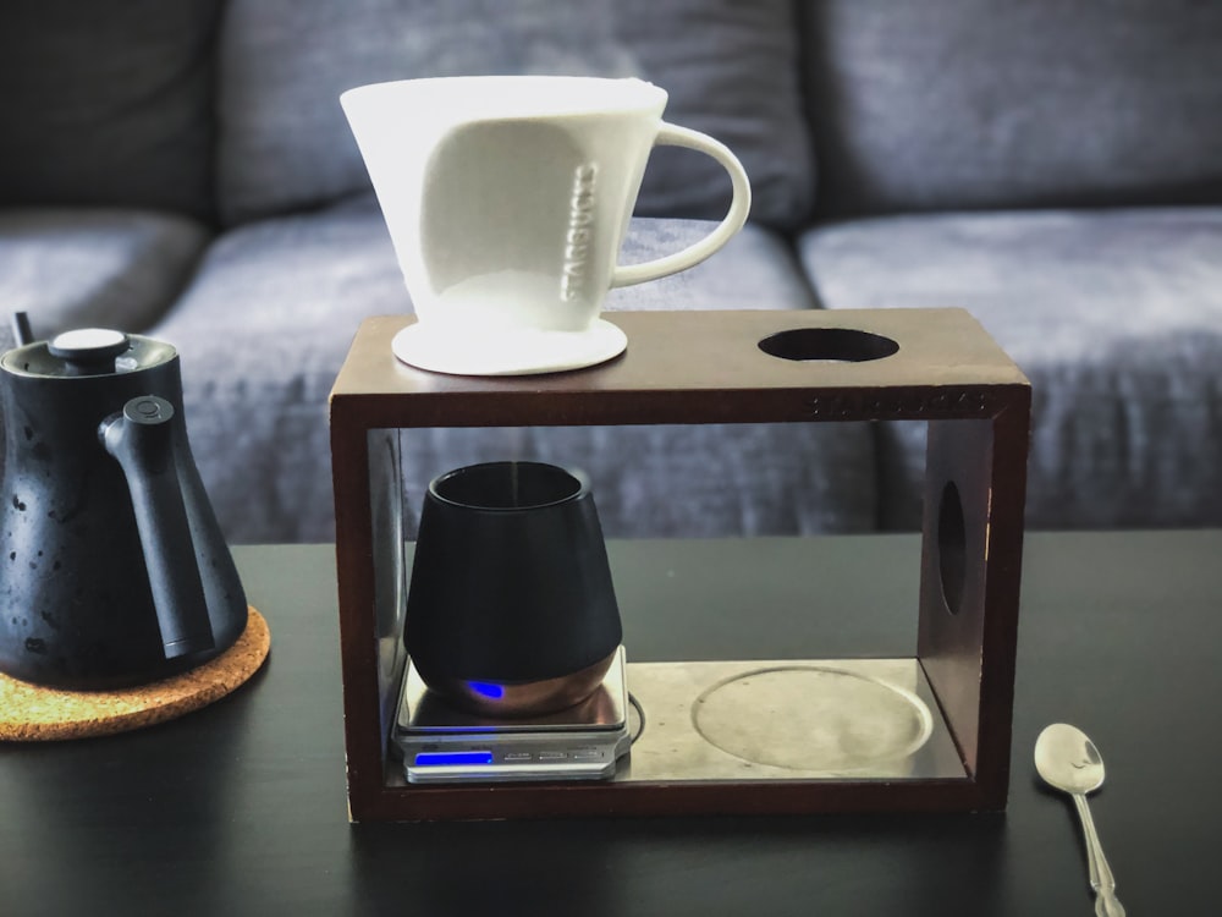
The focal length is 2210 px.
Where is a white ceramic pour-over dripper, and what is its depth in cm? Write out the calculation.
Position in the image: (521, 209)
Endpoints: (385, 217), (748, 206)
Span in the image = √((748 − 385)² + (217 − 206)²) = 363 px
Physical span ≈ 14.3 cm
Depth = focal length × physical span ÷ span in the image = 2210 × 14.3 ÷ 363 = 87.1 cm
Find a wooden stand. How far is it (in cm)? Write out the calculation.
Position in the image: (717, 393)
Endpoints: (336, 554), (1020, 500)
Span in the image = √((1020 − 336)² + (554 − 500)²) = 686 px
Physical span ≈ 27.6 cm
Depth = focal length × physical span ÷ span in the image = 2210 × 27.6 ÷ 686 = 88.9 cm
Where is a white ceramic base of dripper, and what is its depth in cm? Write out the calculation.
Position in the image: (506, 349)
Endpoints: (391, 349), (626, 346)
Span in the image = √((626 − 391)² + (349 − 346)²) = 235 px
Physical span ≈ 9.4 cm
Depth = focal length × physical span ÷ span in the image = 2210 × 9.4 ÷ 235 = 88.4 cm
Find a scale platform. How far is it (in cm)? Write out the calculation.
Position in the image: (513, 740)
Endpoints: (394, 742), (638, 728)
Span in the image = √((638 − 394)² + (742 − 728)²) = 244 px
Physical span ≈ 10.1 cm
Depth = focal length × physical span ÷ span in the image = 2210 × 10.1 ÷ 244 = 91.5 cm
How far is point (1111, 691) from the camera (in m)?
1.01
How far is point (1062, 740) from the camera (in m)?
0.95
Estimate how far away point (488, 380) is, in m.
0.87
